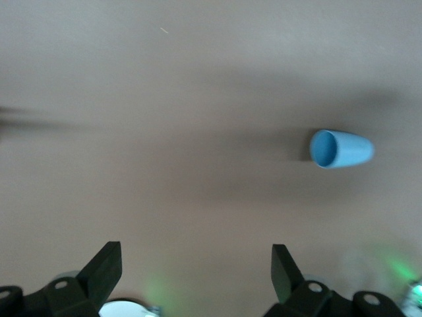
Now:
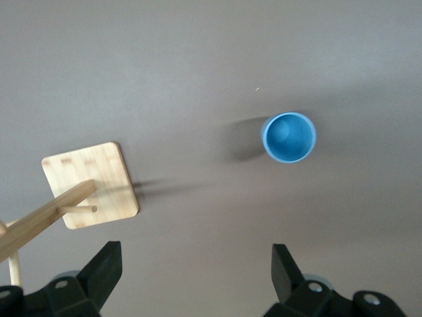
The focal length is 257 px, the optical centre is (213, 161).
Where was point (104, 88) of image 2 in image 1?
out of view
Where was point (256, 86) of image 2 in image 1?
[163, 26]
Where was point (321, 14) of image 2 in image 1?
out of view
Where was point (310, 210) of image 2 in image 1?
[197, 174]
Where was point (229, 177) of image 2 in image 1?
[116, 124]
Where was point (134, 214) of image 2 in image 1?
out of view
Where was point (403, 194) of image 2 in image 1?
[282, 173]
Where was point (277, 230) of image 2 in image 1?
[161, 189]
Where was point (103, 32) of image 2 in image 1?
out of view
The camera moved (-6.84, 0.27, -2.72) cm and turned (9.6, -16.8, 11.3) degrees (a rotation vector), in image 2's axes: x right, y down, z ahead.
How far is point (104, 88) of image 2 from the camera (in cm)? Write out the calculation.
In image 1: out of view, so can't triangulate
Estimated depth ≈ 48.5 cm
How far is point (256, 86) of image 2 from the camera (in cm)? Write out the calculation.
In image 1: (163, 26)
Lens distortion: small
With the camera's turn undone = (163, 26) rotated by (-9.6, 16.8, -11.3) degrees = (220, 83)
Parallax in x = 220 - 256 = -36 px
Pixels from centre = 220 - 213 = 7 px
Depth = (focal length * move right - pixels from centre * move ahead) / parallax = (257 * (-6.84) - 7 * (-2.72)) / (-36) = (-1757.88 - (-19.04)) / (-36) = -1738.84 / (-36) = 48.3 cm
